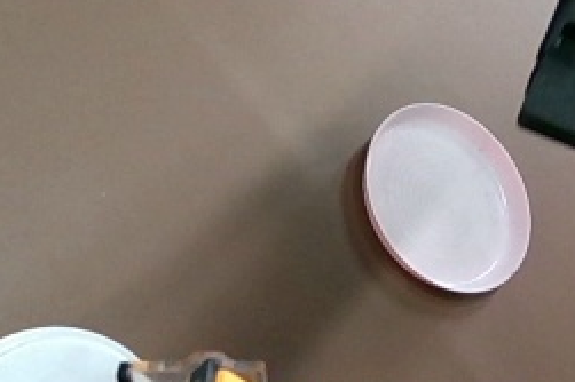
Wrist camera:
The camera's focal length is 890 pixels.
[request] Edge to edge, how wide is the pink plate located at 440,184 (m)?
[reply] Measured across, the pink plate located at 440,184 comes to 0.18 metres.
[request] Where along the depth axis is the pink plate located at 440,184, counting from the camera (m)?
[reply] In this image, the depth of the pink plate located at 440,184 is roughly 0.84 metres.
